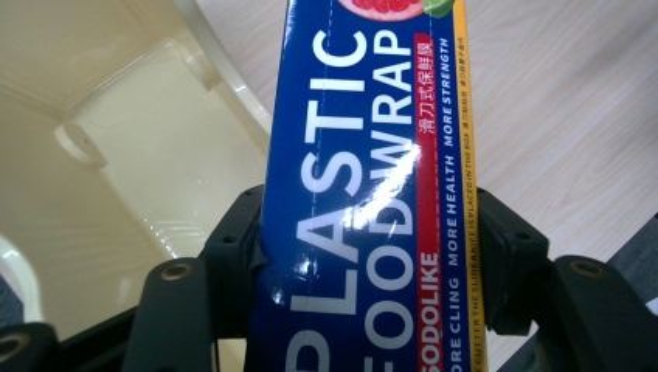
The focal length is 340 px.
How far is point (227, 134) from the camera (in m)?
0.336
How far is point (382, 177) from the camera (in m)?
0.084
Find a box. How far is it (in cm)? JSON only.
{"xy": [368, 306], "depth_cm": 7.4}
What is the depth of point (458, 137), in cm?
8.7
